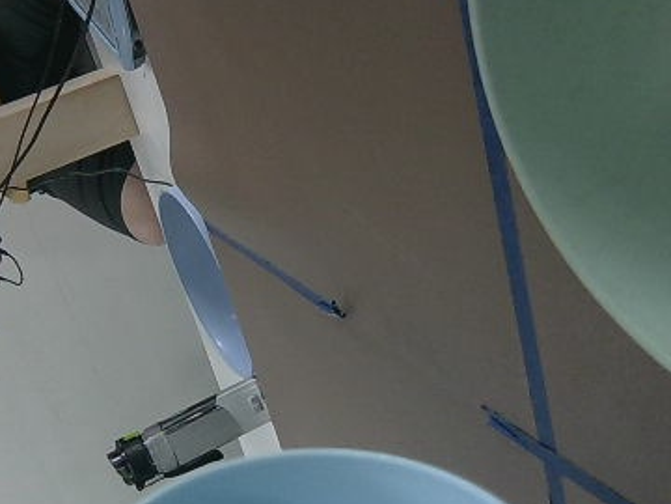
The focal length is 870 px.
ok so point <662, 83> and point <448, 96>, which one is further away from the camera in this shot
=> Probably point <448, 96>.
From where this photo was taken, how far away is point <289, 92> (centimetres)?
=> Maybe 43.2 cm.
What's the camera's distance to the bowl near <664, 109> (centimetres)?
=> The depth is 18.9 cm.
Which sits closer to the camera, point <131, 152> or point <2, 114>, in this frame?
=> Point <2, 114>, it seems.
Where along the depth axis is point <463, 193>, counting from the camera (centimetres)?
=> That's 33.0 cm.
